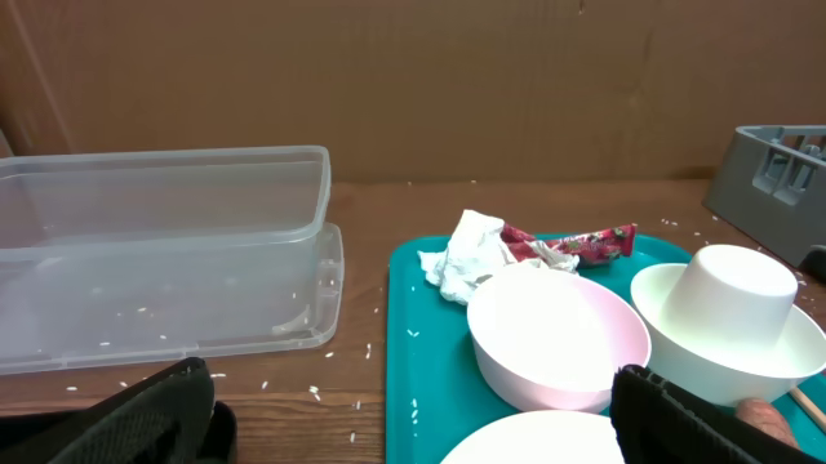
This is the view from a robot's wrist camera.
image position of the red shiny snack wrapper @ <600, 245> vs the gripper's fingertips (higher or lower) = higher
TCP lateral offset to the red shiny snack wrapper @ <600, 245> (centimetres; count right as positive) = +17.3
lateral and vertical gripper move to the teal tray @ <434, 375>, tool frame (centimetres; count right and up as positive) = (+1.5, -15.5)
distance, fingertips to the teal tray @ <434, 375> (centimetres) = 22.2
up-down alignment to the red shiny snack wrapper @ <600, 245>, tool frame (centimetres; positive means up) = -10.9
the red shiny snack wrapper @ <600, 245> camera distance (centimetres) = 38.9
